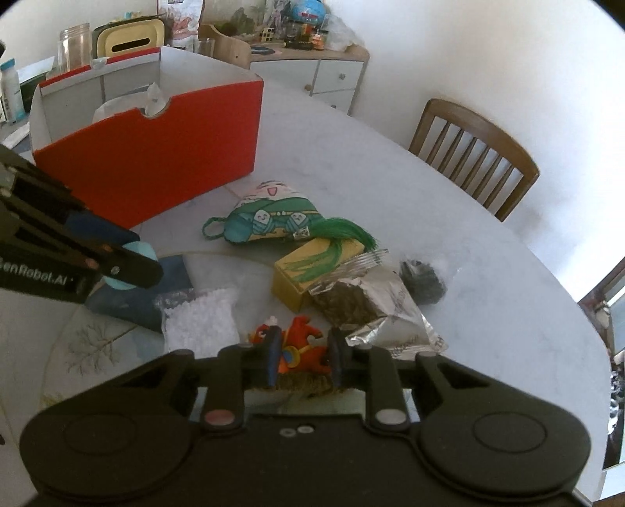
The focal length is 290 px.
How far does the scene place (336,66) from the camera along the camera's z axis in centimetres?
82.3

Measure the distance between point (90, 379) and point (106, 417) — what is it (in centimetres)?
14.3

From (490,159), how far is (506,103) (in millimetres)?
216

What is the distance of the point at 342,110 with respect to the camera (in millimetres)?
1045

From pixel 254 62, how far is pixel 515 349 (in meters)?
0.78

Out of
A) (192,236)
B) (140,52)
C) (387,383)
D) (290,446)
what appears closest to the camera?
(290,446)

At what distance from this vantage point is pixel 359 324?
17.7 cm

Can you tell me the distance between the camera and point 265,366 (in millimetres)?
91

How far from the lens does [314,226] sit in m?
0.22

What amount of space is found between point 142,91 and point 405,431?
416mm

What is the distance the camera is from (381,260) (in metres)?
0.22

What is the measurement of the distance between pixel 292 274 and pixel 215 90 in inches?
6.38

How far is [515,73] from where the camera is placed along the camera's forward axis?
59.7 cm

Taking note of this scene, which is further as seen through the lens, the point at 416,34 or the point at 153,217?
the point at 416,34

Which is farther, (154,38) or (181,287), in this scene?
(154,38)

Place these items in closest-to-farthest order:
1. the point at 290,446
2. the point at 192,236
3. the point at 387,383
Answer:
the point at 290,446 < the point at 387,383 < the point at 192,236

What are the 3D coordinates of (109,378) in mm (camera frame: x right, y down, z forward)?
(-129, 73, 148)

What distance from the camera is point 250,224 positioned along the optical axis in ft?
0.71

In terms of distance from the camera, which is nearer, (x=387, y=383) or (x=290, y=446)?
(x=290, y=446)

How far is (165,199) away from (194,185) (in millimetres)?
32

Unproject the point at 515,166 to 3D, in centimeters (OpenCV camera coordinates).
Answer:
(66.2, -31.9, 71.1)

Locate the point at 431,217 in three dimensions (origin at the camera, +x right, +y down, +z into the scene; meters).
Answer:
(0.150, -0.059, 0.324)

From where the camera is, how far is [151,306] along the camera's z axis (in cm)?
18.7
